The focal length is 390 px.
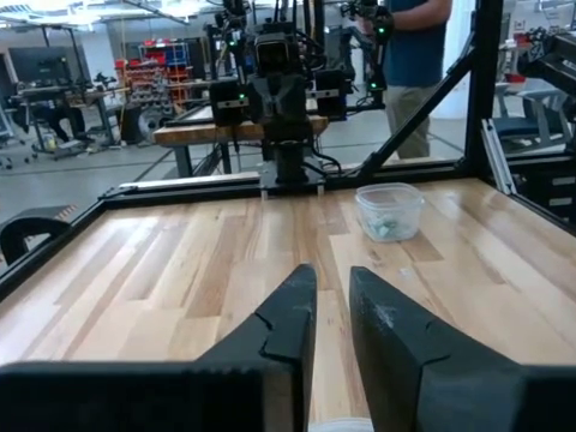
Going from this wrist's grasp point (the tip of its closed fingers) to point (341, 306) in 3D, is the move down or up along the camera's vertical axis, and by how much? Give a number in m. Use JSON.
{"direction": "down", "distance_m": 0.074}

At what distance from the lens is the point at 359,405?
0.932ft

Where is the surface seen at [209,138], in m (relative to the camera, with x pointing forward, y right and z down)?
(1.069, -0.213, -0.211)

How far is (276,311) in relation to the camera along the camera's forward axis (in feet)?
0.250

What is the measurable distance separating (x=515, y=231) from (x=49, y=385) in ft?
1.933

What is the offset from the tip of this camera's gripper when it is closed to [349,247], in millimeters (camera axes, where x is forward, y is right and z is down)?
(416, 70, 23)

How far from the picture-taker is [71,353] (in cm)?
37.3

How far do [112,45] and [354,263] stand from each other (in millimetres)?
4510

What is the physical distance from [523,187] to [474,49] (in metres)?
0.276

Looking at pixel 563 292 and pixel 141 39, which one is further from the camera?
pixel 141 39

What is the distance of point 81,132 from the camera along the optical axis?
4.436 metres

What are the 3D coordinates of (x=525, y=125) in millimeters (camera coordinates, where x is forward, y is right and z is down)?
(2303, 1444, -552)

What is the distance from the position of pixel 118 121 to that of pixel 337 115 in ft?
14.198

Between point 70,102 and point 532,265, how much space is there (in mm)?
4881

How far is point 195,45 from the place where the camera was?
385.2 cm

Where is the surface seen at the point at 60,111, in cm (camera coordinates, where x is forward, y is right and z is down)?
(432.6, -248.8, -115.0)

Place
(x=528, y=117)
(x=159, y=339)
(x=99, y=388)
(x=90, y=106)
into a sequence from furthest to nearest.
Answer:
(x=90, y=106) > (x=528, y=117) > (x=159, y=339) > (x=99, y=388)

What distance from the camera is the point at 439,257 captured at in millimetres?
476

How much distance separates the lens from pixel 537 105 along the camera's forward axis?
2.234m

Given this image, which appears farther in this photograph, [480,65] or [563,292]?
[480,65]

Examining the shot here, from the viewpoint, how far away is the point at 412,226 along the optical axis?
52.5cm

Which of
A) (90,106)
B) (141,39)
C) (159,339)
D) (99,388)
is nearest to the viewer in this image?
(99,388)

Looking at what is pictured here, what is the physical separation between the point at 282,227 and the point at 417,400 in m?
0.549

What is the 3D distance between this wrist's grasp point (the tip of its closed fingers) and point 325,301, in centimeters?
31.4

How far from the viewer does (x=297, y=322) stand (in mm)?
72

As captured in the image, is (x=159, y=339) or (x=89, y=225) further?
(x=89, y=225)

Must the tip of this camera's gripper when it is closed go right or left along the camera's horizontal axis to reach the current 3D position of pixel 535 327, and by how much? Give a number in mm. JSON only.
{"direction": "right", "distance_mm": 211}
